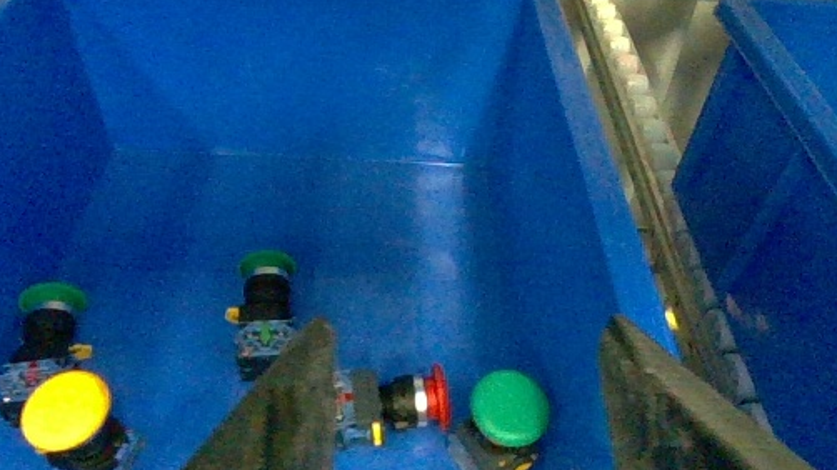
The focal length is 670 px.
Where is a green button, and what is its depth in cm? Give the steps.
Location: (509, 404)
Edge pixels: (481, 380), (539, 437)
Size in the image = √((539 − 481)² + (437 − 380)²) = 81 px
Physical size ≈ 3.9 cm
Distance = focal length × physical size / size in the image = 670 × 3.9 / 81 = 32.3 cm
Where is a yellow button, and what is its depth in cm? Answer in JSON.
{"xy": [64, 412], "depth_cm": 30.6}
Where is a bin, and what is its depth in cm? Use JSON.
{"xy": [130, 122], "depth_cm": 53.2}
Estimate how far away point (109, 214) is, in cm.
49.5
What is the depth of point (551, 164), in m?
0.379
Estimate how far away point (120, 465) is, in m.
0.331
